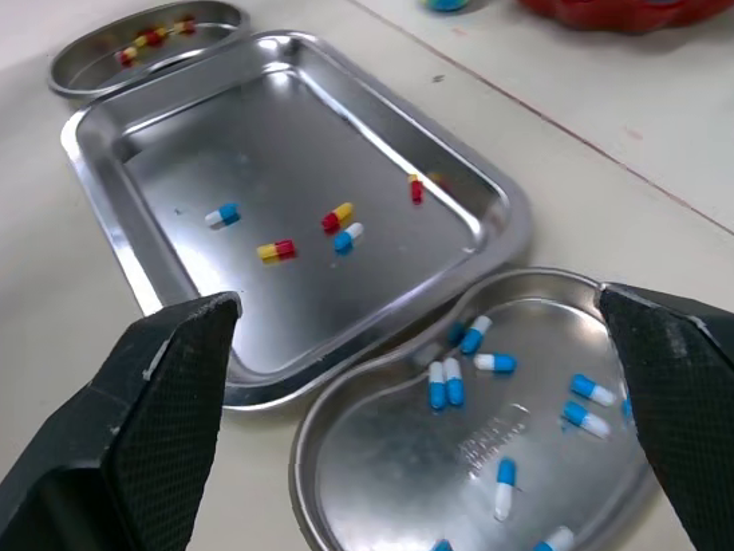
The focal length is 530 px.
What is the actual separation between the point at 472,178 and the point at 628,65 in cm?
19.1

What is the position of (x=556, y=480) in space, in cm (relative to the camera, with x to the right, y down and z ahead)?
(7.9, 8.5, 21.7)

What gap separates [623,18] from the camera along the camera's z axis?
0.387 meters

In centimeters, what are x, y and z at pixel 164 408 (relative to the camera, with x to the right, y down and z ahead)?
(-2.7, 1.7, 6.9)

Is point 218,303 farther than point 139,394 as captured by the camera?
Yes

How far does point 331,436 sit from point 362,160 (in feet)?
0.646

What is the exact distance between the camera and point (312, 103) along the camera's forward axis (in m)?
0.405

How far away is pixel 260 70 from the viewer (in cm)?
43.6

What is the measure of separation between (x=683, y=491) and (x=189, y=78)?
1.419ft

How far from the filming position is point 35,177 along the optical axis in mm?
375

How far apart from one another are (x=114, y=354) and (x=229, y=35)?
0.433 m

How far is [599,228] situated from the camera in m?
0.295

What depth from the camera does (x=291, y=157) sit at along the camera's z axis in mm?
368

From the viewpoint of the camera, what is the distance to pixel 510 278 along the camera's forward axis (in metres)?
0.261

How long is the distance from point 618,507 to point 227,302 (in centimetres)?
18.3

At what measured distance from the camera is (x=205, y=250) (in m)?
0.320

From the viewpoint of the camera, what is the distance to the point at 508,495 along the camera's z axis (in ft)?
0.695

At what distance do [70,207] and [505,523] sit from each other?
32.7 cm

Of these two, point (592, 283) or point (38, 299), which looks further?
point (38, 299)

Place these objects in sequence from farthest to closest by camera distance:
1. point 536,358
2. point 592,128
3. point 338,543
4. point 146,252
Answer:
point 592,128 > point 146,252 > point 536,358 > point 338,543

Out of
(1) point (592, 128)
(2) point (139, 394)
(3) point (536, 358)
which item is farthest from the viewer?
(1) point (592, 128)

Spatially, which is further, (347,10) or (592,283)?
(347,10)

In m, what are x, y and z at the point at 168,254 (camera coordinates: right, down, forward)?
(-0.120, -0.013, 0.317)
